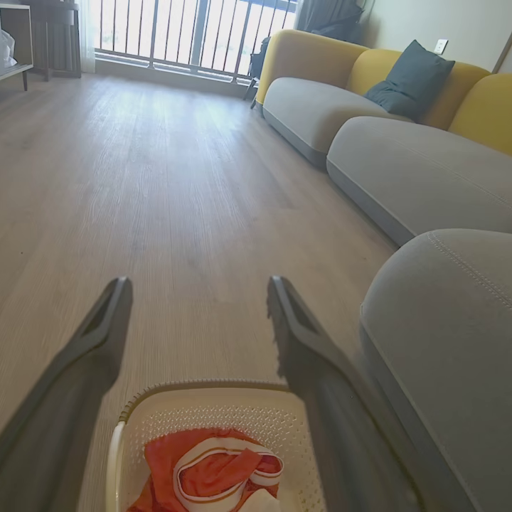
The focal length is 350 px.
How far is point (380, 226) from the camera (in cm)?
131.5
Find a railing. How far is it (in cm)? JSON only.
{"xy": [188, 36], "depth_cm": 321.7}
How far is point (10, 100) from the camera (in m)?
2.01
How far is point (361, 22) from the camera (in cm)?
291.2
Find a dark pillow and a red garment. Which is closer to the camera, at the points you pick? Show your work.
Dark pillow: at (406, 93), depth ≈ 170.6 cm
Red garment: at (226, 471), depth ≈ 49.0 cm
Compare the depths: 49.0 < 170.6
Closer to the camera: red garment
